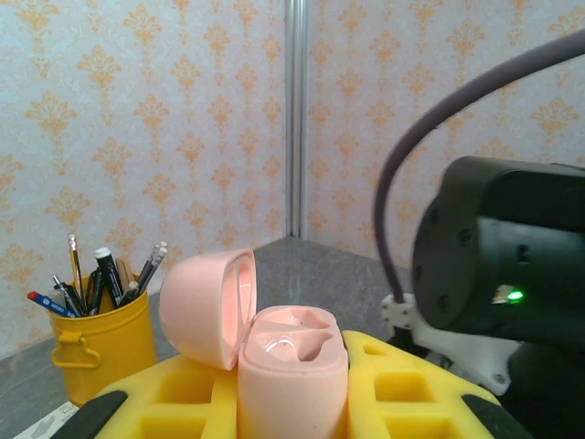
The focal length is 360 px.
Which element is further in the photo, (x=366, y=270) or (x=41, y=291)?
(x=366, y=270)

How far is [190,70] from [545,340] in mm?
620

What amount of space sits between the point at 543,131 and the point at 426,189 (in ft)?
0.67

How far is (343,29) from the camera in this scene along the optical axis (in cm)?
71.5

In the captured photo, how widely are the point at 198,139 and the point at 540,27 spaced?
565 millimetres

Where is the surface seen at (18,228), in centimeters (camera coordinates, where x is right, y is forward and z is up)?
(-34.5, 45.6, -1.0)

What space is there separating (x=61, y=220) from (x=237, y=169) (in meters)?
0.34

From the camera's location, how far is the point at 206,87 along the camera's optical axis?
2.096 ft

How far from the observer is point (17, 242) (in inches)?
18.03

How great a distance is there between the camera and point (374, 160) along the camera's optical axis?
2.429 ft

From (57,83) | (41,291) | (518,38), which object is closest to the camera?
(57,83)

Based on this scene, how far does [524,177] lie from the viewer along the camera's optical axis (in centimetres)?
11.8

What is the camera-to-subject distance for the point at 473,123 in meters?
0.61

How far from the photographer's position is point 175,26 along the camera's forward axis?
22.51 inches

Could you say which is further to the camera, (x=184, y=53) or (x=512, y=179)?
(x=184, y=53)

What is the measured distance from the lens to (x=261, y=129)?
76.7 cm

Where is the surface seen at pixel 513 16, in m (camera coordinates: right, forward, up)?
(0.344, 0.544, 0.310)
